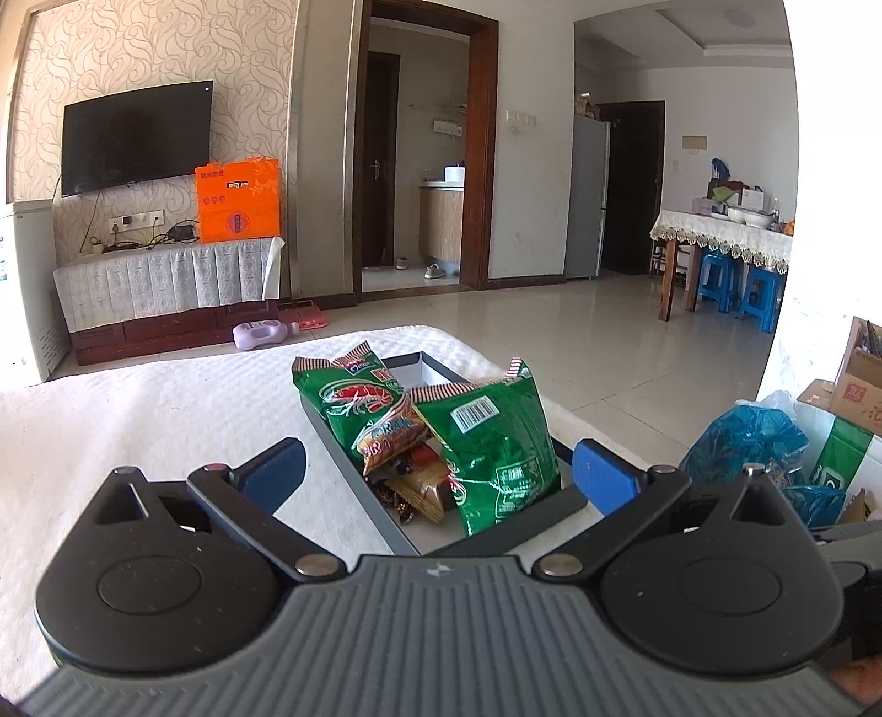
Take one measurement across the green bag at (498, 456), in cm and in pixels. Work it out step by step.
True span ≈ 11.5 cm
Endpoints: (470, 384), (520, 509)
Span in the image = √((520 - 470)² + (509 - 384)²) = 135 px
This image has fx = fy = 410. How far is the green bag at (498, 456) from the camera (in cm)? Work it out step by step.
Distance = focal length · true span / span in the image = 410 · 11.5 / 135 = 34.9 cm
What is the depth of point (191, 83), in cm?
180.4
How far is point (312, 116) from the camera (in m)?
2.325
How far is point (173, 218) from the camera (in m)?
2.122
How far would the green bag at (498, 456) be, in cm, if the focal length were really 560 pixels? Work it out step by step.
Distance = focal length · true span / span in the image = 560 · 11.5 / 135 = 47.7 cm
